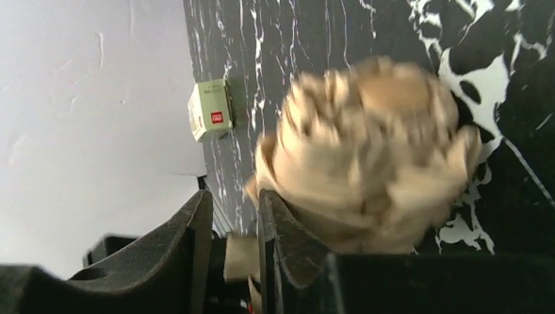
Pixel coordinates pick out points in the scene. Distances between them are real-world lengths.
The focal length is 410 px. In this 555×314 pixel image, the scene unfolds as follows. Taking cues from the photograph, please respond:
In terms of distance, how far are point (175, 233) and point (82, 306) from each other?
0.055m

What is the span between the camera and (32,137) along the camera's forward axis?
0.676 m

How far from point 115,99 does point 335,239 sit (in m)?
0.659

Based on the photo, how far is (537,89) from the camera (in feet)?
0.356

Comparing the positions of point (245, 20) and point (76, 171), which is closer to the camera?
point (245, 20)

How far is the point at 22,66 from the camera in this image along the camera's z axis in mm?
642

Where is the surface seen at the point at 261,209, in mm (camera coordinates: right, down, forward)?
(-5, 17, 133)

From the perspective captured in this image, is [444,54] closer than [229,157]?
Yes

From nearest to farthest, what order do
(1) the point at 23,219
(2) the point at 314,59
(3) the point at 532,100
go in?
(3) the point at 532,100 → (2) the point at 314,59 → (1) the point at 23,219

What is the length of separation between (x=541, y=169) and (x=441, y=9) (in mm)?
58

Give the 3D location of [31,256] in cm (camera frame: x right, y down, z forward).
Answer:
(-45.5, 18.3, 72.9)

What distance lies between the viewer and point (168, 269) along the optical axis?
0.267ft

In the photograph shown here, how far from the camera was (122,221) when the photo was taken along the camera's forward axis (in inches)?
30.31

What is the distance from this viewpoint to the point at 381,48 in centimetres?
16.9

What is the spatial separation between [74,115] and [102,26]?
160 mm

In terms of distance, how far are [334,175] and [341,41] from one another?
9.5 cm

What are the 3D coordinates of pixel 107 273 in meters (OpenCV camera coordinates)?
(-0.030, 0.021, 0.071)

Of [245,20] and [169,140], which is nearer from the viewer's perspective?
[245,20]

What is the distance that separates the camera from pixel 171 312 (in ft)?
0.283

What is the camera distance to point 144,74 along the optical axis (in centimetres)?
71.1

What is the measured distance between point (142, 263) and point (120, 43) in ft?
2.255

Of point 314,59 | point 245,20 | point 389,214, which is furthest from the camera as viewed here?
point 245,20

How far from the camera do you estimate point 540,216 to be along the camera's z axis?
115mm
